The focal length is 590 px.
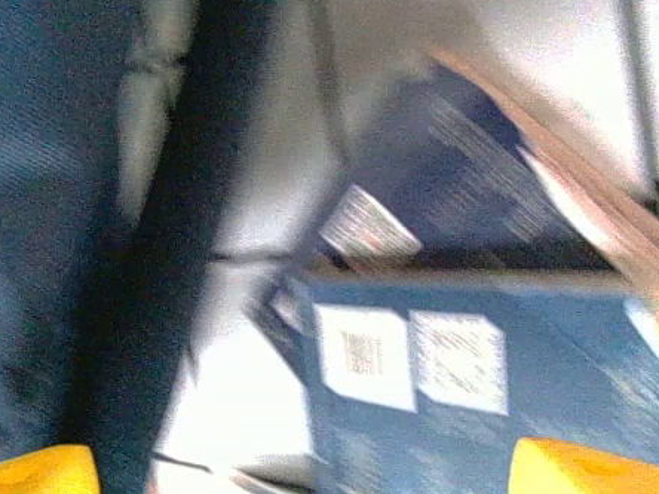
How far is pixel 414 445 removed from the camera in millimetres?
186

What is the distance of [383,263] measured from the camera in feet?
0.658

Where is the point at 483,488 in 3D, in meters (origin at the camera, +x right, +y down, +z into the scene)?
(0.045, 0.071, 0.174)

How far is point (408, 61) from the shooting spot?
200mm

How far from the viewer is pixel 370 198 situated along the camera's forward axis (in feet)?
0.665

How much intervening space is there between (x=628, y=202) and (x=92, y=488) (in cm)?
14.7

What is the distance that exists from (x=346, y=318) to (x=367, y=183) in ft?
0.153

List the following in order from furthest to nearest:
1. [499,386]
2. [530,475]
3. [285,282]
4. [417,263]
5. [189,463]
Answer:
1. [189,463]
2. [285,282]
3. [417,263]
4. [499,386]
5. [530,475]

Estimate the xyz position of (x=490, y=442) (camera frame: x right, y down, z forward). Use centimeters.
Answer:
(4.6, 5.6, 16.8)

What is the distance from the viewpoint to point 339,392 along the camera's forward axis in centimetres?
20.6

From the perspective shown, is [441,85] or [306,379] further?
[306,379]

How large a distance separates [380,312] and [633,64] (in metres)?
0.099

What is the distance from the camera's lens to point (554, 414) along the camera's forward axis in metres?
0.155

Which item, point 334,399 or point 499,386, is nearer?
point 499,386

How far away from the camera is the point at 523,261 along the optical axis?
172 millimetres

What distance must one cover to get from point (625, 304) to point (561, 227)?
0.105ft

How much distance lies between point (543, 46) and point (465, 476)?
12.9cm

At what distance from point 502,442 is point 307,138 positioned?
129 millimetres

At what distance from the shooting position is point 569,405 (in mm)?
152

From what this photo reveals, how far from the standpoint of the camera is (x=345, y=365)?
20.2cm

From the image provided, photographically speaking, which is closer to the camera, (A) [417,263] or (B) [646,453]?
(B) [646,453]

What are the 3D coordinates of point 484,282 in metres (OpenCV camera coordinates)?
(0.043, 0.010, 0.165)

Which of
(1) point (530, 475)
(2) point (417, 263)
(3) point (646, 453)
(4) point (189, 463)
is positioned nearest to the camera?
(1) point (530, 475)
